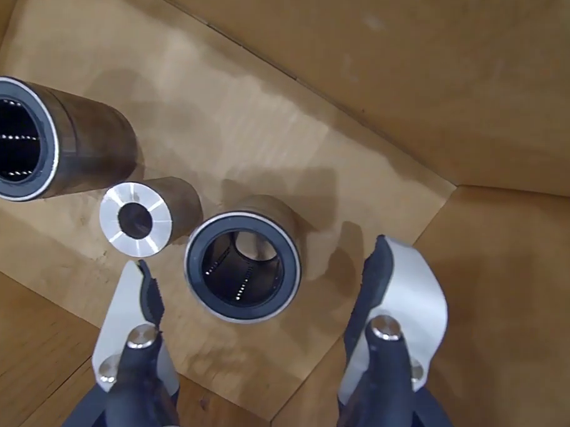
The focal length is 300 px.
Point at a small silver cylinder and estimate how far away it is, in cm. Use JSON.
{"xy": [143, 216], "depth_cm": 15.5}
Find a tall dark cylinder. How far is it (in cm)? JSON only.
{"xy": [29, 141], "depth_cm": 15.2}
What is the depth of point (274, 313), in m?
0.130
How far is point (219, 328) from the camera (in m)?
0.217
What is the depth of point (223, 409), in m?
0.224
